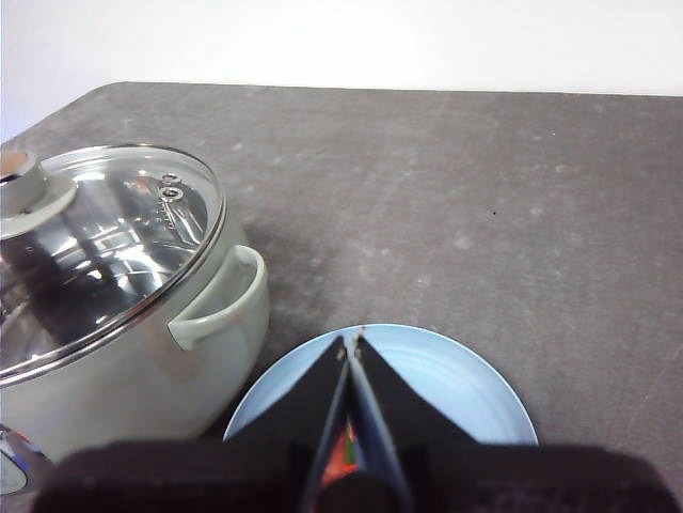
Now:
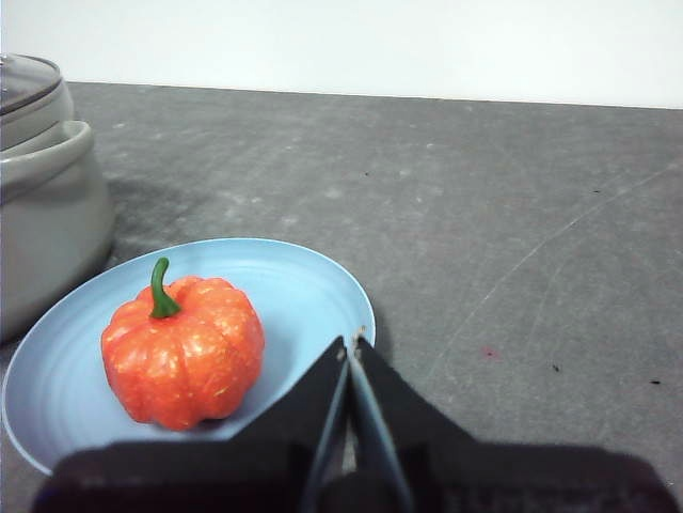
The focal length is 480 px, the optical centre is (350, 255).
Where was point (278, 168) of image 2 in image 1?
[400, 205]
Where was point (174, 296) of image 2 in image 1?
hidden
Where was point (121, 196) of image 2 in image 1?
[257, 244]
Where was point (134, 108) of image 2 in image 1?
[247, 121]
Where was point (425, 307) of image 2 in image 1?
[580, 408]
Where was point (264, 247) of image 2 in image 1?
[410, 333]
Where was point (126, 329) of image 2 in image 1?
hidden
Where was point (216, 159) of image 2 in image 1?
[337, 194]
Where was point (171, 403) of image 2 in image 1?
out of view
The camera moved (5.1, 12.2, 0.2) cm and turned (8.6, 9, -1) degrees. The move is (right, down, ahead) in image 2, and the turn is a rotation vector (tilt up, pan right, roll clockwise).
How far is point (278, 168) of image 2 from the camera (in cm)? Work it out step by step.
Match in image 1: (400, 205)
Lens distortion: small
With the camera's turn undone = (400, 205) rotated by (-8.6, -9, 1) degrees = (324, 278)
Disparity in y = 278 − 168 = 110 px
Pixels from centre = 278 − 255 = 23 px
Depth = (focal length × move down − pixels from centre × move ahead) ÷ disparity = (480 × 12.2 − 23 × 0.2) ÷ 110 = (5856 − 4.6) ÷ 110 = 5851.4 ÷ 110 = 53.2 cm
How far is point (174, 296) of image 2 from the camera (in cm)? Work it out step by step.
Match in image 1: hidden, so can't triangulate
Estimated depth ≈ 25.3 cm
